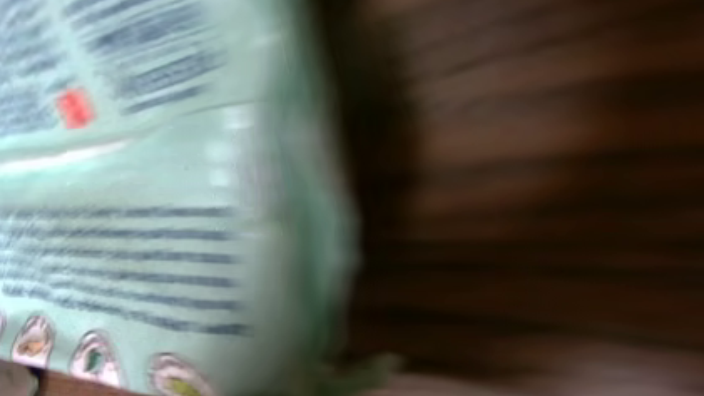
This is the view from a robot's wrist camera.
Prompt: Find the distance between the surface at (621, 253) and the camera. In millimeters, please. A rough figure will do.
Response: Roughly 80 mm

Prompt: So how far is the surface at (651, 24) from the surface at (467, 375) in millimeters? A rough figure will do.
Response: Roughly 58 mm

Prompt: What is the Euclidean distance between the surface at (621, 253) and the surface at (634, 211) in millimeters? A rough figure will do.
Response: Roughly 6 mm

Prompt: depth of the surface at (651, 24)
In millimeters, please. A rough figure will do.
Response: Roughly 71 mm

